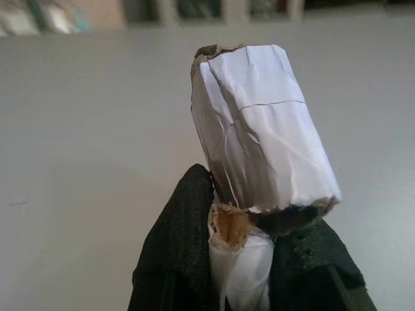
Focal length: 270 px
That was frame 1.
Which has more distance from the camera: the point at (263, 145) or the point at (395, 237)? The point at (395, 237).
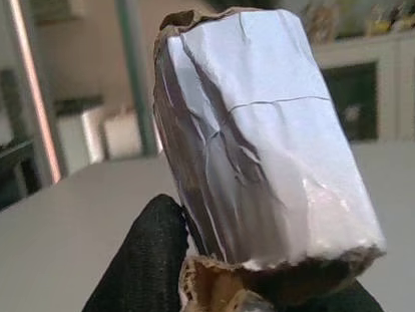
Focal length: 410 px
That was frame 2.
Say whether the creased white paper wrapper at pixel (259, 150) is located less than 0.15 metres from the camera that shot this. Yep.
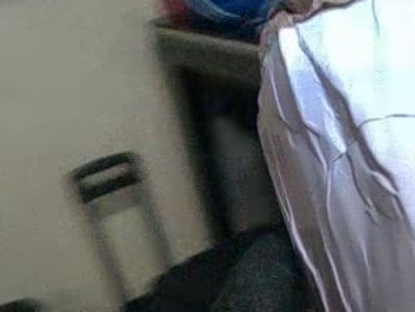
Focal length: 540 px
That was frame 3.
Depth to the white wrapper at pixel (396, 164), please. 0.060 metres.
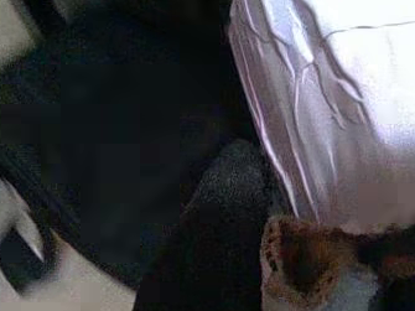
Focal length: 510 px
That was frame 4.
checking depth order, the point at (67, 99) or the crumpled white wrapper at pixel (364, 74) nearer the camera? The crumpled white wrapper at pixel (364, 74).
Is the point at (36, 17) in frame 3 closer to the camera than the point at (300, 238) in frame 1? Nope.
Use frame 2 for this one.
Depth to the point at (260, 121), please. 0.065 metres.
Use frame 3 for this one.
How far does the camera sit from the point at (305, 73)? 0.072 metres.
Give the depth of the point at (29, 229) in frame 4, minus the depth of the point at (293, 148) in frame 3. 0.837 metres.
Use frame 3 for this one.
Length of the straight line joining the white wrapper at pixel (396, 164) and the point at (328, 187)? 0.010 metres.
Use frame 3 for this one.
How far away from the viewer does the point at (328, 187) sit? 0.068 metres.
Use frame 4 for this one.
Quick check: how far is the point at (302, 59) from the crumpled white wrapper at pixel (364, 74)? 0.009 metres.
